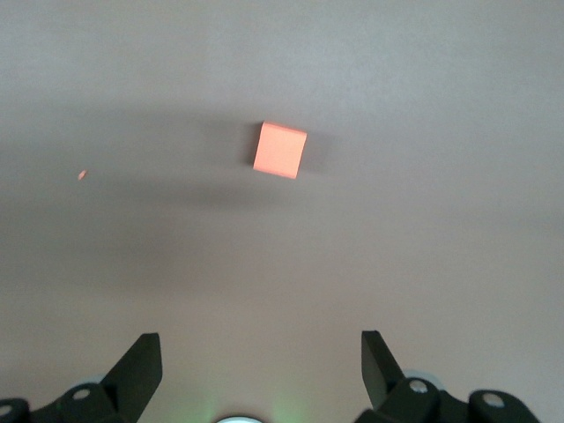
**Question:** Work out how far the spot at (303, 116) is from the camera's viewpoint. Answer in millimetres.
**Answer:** 487 millimeters.

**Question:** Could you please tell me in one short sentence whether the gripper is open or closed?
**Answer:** The gripper is open.

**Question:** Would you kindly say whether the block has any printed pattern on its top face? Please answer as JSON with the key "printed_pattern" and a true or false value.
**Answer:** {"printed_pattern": false}

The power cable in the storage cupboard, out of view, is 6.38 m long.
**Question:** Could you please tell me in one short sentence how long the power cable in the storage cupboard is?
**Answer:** The power cable is 6.38 m long.

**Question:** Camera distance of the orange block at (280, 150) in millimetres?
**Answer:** 468 millimeters.

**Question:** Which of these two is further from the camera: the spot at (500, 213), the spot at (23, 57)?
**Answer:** The spot at (500, 213).

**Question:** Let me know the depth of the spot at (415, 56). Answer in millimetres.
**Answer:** 462 millimeters.

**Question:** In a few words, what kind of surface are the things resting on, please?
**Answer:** A smooth, plain grey surface.

